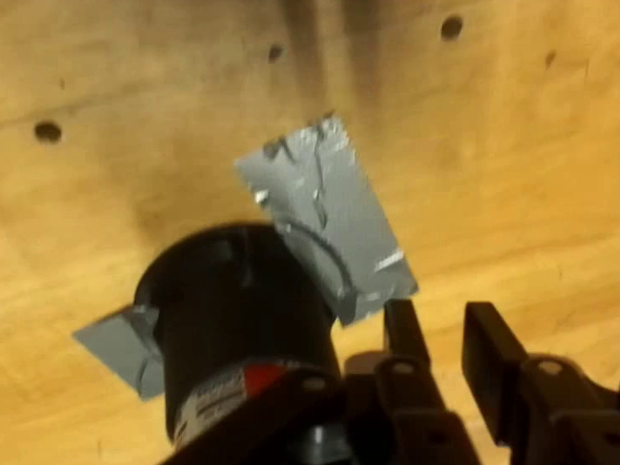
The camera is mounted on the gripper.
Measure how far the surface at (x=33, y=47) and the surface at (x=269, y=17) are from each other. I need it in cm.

8.4 cm

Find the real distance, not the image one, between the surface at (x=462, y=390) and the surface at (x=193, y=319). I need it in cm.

25.0 cm

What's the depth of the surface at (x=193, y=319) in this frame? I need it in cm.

26.5 cm

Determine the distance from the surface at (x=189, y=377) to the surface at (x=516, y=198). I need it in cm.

19.0 cm

